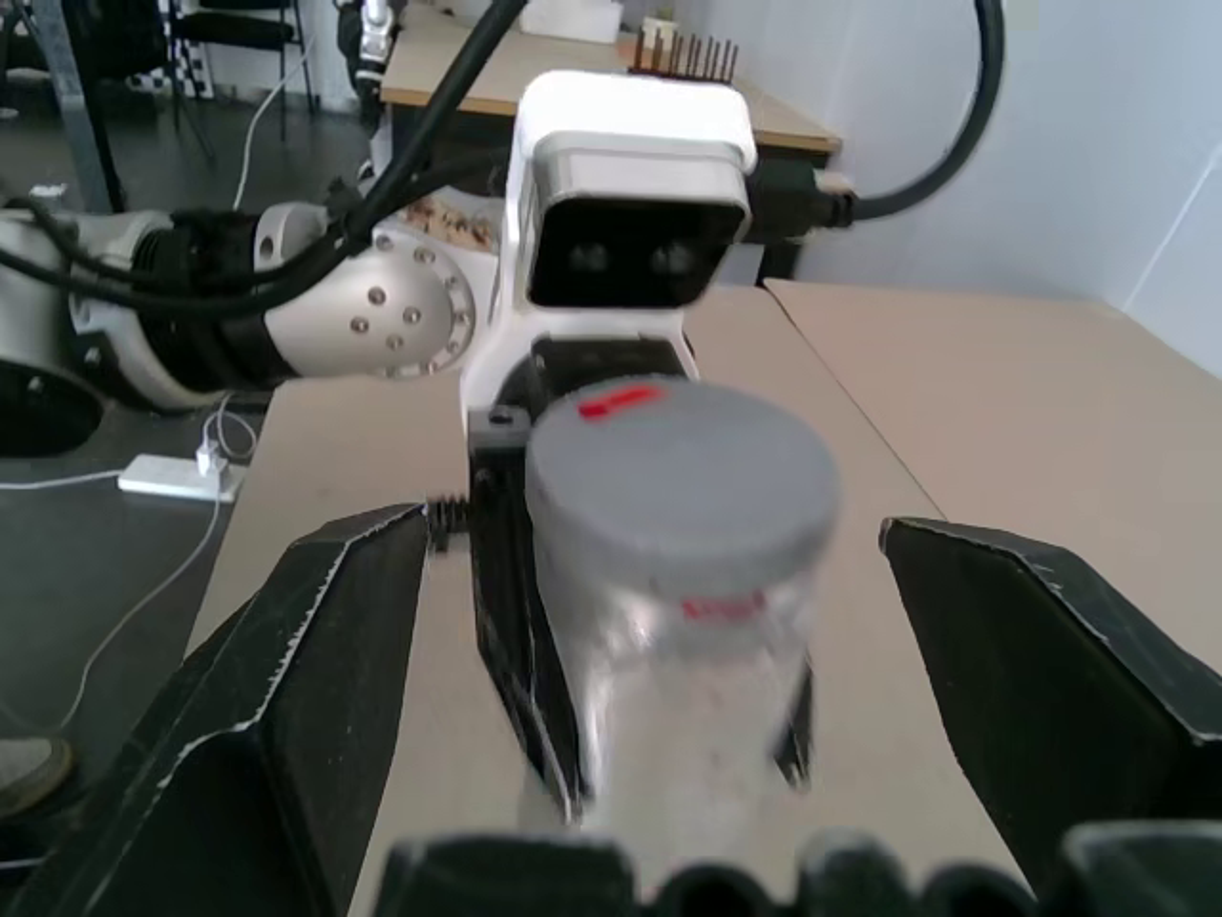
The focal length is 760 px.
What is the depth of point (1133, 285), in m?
0.76
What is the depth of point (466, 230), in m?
0.23
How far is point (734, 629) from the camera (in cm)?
10.3
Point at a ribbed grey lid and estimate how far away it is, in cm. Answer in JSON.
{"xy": [669, 486], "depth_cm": 10.5}
